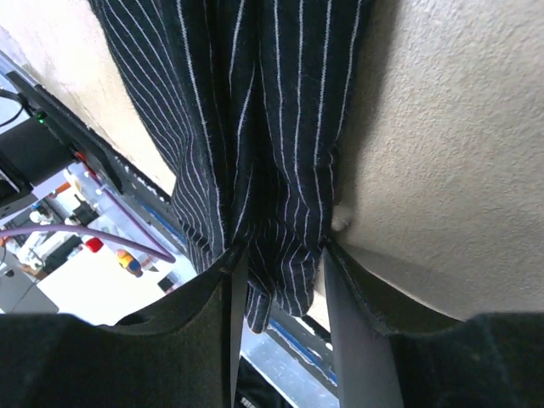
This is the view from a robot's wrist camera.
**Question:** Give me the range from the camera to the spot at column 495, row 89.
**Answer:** 6.1 centimetres

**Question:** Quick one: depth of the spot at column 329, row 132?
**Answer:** 9.0 centimetres

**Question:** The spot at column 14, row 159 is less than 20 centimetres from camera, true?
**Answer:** No

